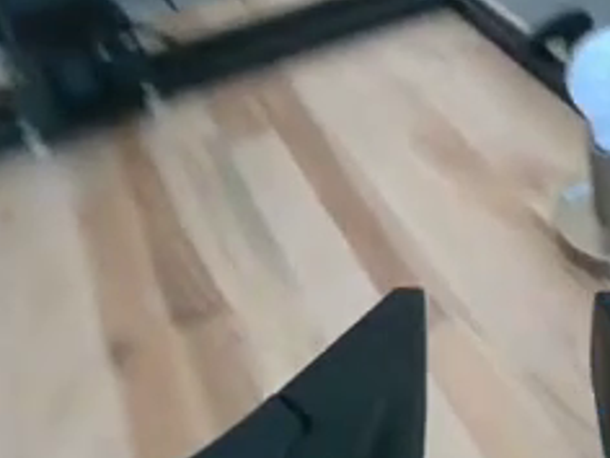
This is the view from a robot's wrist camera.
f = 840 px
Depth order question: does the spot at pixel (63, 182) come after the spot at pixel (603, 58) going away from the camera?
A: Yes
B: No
A: Yes
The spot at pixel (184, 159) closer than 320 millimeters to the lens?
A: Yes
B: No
B: No
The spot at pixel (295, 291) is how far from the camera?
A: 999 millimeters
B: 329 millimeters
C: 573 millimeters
C: 573 millimeters
